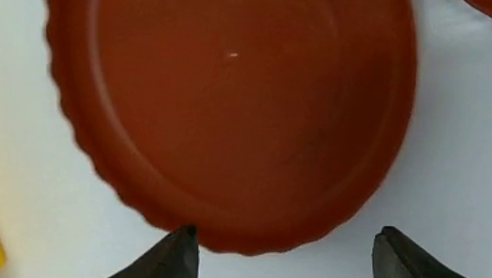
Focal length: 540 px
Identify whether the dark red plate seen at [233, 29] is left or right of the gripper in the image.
left
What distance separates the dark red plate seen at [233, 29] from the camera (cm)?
22.9 cm
